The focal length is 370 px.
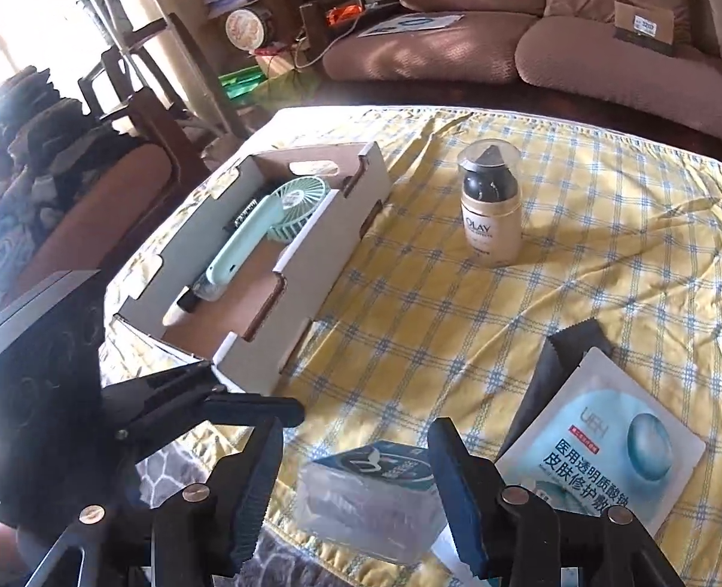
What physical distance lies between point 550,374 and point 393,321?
0.124 m

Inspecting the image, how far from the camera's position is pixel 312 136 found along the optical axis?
541mm

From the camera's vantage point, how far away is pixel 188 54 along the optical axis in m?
1.049

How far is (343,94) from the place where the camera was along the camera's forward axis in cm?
111.1

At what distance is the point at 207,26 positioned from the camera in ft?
4.605

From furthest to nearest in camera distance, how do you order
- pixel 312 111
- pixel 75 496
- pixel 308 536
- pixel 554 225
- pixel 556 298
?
pixel 312 111, pixel 554 225, pixel 556 298, pixel 308 536, pixel 75 496

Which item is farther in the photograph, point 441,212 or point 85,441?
point 441,212

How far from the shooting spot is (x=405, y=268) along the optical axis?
314 millimetres

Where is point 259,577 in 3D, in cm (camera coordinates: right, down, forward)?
(-6.8, 18.6, 18.3)

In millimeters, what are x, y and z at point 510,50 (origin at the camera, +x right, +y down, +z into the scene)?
(381, -634, 741)

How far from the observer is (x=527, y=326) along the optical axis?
246 mm

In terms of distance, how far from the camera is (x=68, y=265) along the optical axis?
2.389ft

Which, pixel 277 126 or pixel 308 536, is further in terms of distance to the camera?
pixel 277 126

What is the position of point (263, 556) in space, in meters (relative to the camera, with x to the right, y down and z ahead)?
(-0.065, 0.173, 0.192)

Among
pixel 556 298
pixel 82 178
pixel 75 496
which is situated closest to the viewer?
pixel 75 496

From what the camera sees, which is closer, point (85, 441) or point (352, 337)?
point (85, 441)

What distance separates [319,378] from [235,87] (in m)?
1.717

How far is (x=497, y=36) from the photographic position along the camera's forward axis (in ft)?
2.516

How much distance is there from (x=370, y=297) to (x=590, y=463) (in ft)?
0.681

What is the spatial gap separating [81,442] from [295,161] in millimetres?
360

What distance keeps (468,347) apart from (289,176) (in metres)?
0.300

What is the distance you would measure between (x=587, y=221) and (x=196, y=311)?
394mm

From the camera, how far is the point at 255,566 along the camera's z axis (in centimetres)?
18.8
